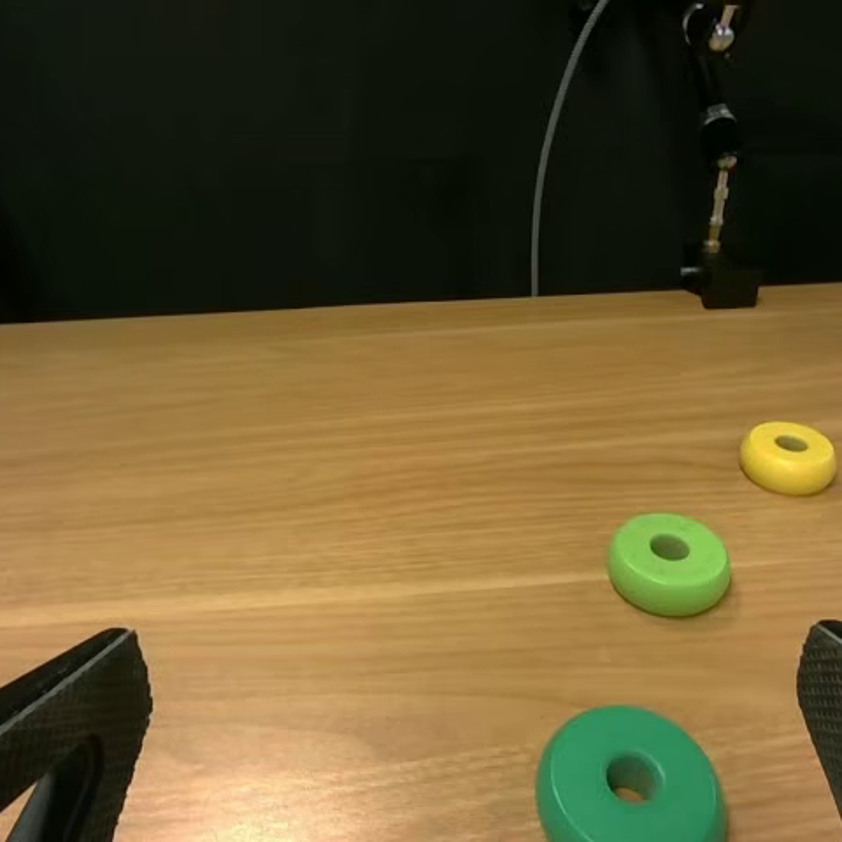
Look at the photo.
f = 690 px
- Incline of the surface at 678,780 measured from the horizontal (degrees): 4
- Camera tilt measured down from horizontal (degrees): 31
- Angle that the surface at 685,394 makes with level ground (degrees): 0
